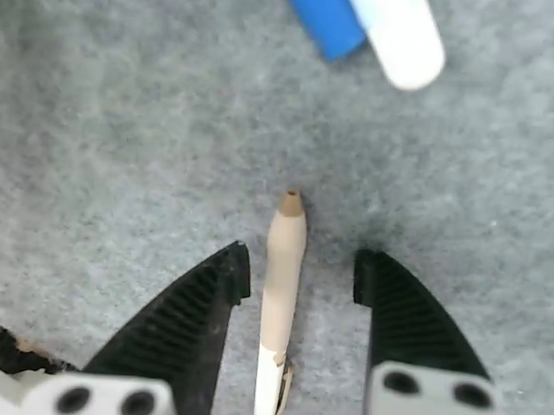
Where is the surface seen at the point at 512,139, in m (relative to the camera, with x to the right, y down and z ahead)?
(0.051, -0.015, 0.088)

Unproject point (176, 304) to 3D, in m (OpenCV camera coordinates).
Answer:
(-0.025, 0.024, 0.102)

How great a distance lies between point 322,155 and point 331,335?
72 millimetres

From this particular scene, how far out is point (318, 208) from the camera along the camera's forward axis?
112 millimetres

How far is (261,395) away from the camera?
0.547ft

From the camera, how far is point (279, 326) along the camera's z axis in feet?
0.455

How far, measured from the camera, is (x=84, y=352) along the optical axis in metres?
0.197

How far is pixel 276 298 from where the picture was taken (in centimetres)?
13.1

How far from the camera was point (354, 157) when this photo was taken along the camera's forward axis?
100 mm

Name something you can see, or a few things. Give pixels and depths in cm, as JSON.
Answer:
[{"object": "beige pen", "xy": [283, 276], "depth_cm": 12.5}]

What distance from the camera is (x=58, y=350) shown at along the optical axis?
201 millimetres

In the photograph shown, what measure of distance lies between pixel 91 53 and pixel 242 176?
48 mm

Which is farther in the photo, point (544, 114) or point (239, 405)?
point (239, 405)

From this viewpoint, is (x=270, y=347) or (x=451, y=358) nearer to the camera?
(x=451, y=358)

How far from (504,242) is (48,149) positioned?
0.430 ft

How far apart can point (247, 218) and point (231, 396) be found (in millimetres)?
115

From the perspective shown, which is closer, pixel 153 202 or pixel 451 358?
pixel 451 358

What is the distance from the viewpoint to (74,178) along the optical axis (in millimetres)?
126
